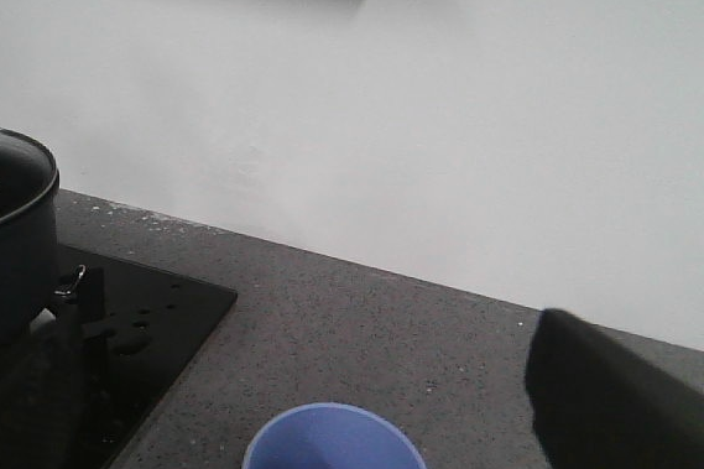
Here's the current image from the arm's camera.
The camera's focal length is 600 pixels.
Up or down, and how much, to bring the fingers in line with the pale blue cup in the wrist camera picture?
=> 6.2 inches down
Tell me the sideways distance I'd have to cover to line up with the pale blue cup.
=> 0.2 inches right
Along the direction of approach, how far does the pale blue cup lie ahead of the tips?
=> 5.5 inches
